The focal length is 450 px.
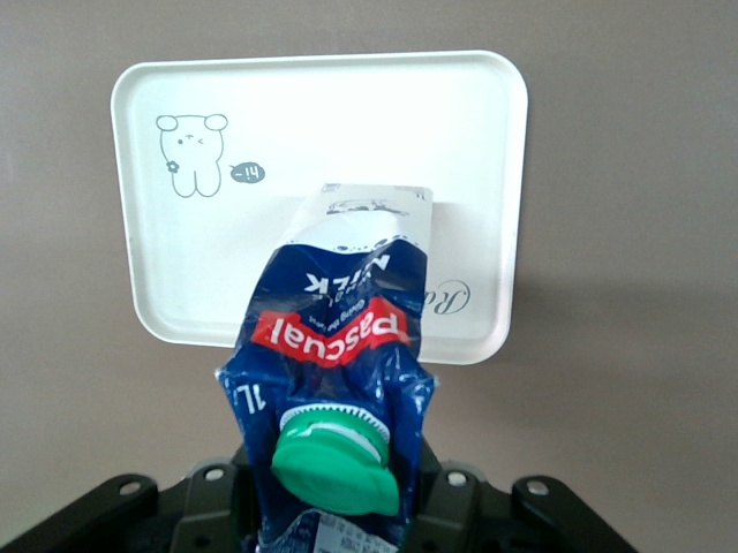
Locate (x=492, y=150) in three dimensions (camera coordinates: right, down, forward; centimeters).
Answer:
(8.6, -9.0, 31.4)

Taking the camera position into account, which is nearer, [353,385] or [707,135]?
[353,385]

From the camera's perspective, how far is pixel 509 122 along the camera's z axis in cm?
30.9

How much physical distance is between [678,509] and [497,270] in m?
0.240

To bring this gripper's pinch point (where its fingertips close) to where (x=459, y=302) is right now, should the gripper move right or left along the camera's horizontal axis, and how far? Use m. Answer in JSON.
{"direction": "right", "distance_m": 0.077}

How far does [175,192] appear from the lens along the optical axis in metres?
0.367

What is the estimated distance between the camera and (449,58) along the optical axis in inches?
12.06

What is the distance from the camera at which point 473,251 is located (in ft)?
1.088

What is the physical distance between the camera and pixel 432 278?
0.342m

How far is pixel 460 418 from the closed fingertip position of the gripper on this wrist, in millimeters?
222

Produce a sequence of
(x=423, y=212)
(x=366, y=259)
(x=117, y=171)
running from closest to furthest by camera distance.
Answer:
(x=366, y=259), (x=423, y=212), (x=117, y=171)

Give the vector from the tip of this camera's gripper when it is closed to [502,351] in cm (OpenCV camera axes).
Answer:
(11.1, -0.3, 18.1)

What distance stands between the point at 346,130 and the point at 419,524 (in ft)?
0.947

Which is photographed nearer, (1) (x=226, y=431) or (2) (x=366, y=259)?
(2) (x=366, y=259)

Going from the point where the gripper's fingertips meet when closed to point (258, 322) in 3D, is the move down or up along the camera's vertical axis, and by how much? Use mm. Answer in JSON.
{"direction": "up", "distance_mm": 47}

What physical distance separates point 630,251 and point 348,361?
27.1 centimetres

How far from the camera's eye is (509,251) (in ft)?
1.066

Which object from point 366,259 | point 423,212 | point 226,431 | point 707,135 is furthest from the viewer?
point 226,431

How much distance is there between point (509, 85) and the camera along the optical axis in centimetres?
30.3

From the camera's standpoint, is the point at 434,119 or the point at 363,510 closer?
the point at 363,510

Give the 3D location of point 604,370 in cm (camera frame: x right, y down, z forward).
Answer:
(17.5, 6.9, 33.4)

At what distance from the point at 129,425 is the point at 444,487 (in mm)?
416

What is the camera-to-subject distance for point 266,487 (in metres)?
0.119

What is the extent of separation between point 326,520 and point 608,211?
0.282 m

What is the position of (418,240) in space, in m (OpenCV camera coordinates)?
(0.018, -0.015, 0.177)

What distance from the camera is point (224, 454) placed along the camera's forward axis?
415mm

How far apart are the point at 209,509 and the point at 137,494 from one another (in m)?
0.019
